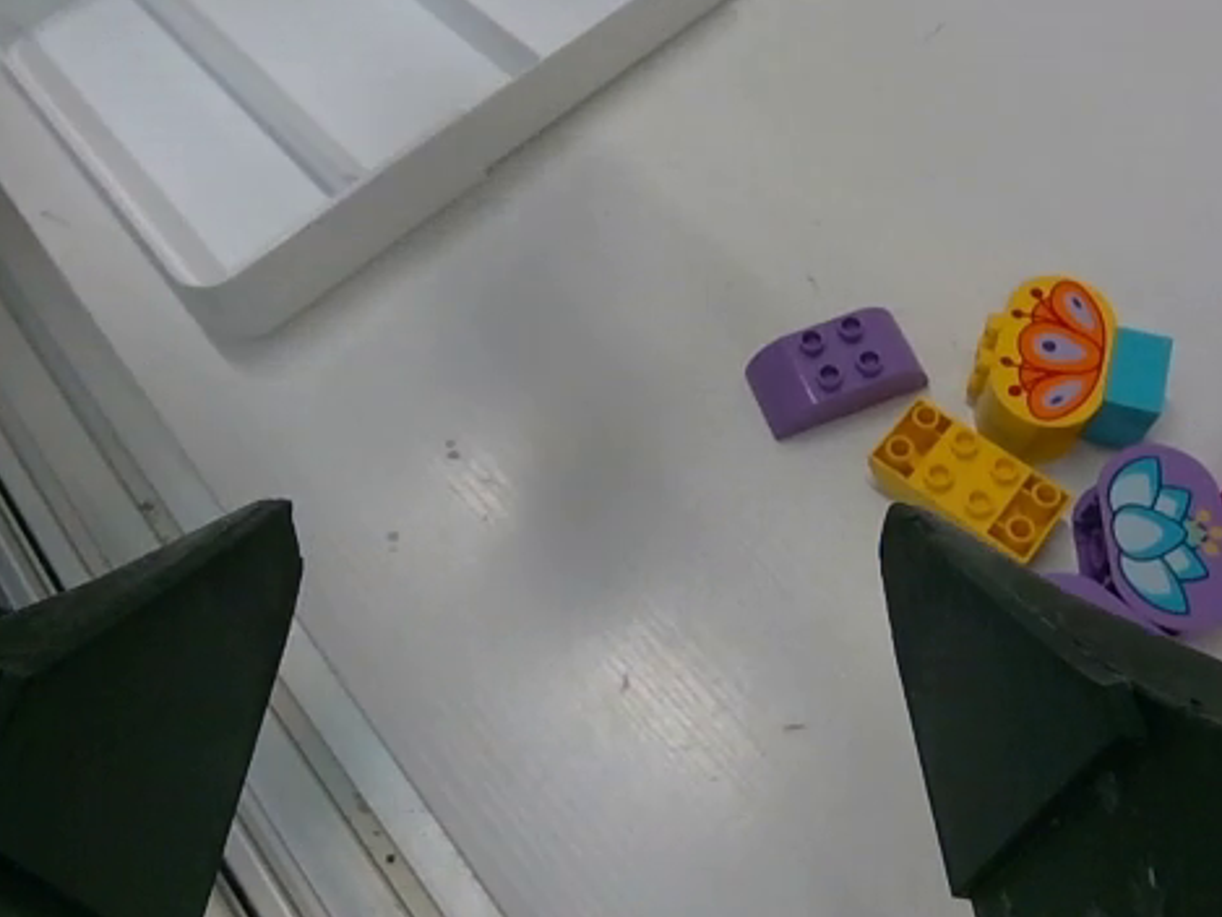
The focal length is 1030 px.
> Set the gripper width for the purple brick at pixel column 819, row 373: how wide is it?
approx. 0.034 m
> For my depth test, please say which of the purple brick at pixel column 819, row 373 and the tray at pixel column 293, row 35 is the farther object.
the tray
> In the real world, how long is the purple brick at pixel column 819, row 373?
approx. 0.059 m
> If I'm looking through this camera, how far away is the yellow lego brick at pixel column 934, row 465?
approx. 0.354 m
